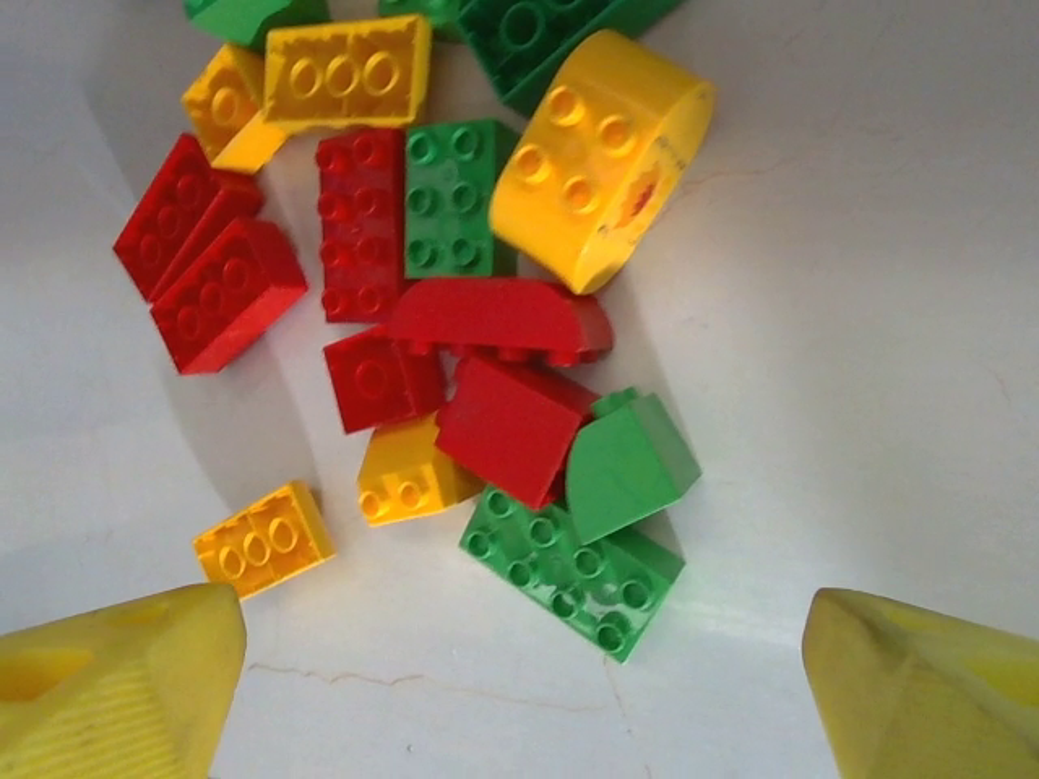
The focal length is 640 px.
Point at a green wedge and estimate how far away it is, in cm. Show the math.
Location: (630, 463)
Edges: (594, 412), (647, 517)
Size in pixels = √((647 − 594)² + (517 − 412)²) = 118 px
Real size ≈ 3.1 cm
Distance from the camera = focal length × real size ÷ size in pixels = 640 × 3.1 ÷ 118 = 16.8 cm
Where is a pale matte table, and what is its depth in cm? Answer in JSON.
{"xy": [859, 325], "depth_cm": 17.0}
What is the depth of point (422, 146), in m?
0.20
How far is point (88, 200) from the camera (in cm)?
30.6
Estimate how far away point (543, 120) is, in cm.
16.1
